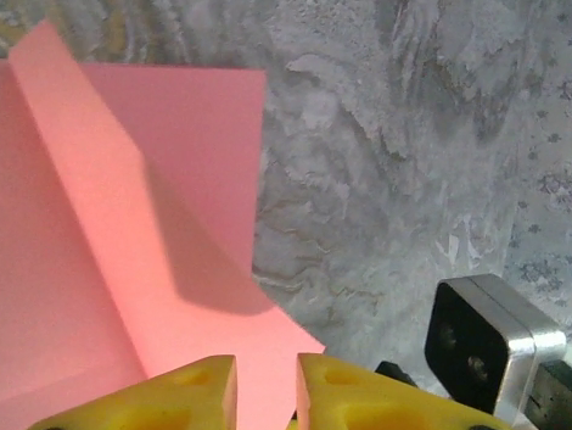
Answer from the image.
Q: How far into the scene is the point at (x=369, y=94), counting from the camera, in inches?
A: 8.3in from the camera.
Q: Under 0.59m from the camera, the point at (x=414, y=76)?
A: yes
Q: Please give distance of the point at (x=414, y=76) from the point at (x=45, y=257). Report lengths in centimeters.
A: That's roughly 20.2cm.
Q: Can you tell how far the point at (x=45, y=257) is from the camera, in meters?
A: 0.103m from the camera.
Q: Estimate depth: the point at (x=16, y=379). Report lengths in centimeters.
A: That's 10.4cm.
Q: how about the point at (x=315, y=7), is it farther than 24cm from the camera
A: no
